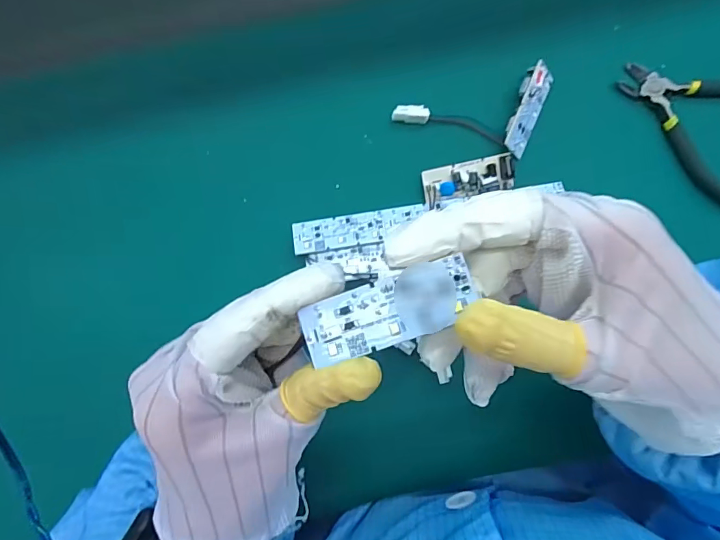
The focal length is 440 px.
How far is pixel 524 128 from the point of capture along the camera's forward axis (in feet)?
1.042

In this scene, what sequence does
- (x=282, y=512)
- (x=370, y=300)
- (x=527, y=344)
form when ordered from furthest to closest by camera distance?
(x=282, y=512), (x=370, y=300), (x=527, y=344)

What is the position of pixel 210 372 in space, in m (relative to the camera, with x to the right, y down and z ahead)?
(-0.051, 0.035, 0.151)

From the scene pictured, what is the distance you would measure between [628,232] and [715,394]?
62 mm

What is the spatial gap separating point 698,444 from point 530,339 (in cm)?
7.8

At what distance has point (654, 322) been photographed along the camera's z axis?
144 mm

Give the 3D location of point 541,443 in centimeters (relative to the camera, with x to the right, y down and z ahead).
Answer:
(15.4, 14.8, 37.9)

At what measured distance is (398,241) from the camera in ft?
0.535

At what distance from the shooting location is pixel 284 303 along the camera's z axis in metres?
0.158

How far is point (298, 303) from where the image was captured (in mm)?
160

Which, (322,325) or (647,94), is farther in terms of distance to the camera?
(647,94)

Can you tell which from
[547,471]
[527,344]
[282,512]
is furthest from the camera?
[547,471]

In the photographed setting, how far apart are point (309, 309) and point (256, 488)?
74mm

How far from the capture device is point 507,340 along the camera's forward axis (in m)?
0.142

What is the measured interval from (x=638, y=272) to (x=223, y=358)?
141 mm

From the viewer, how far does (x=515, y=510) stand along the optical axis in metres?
0.243

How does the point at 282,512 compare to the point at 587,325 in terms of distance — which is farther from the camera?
the point at 282,512

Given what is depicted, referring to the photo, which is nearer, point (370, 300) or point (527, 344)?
point (527, 344)

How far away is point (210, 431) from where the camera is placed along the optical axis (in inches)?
6.29

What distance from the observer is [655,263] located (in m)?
0.145

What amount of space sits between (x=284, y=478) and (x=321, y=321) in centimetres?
6.7

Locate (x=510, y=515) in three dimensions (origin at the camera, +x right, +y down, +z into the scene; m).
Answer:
(0.080, 0.131, 0.237)

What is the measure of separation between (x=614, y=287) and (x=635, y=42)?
0.853 meters
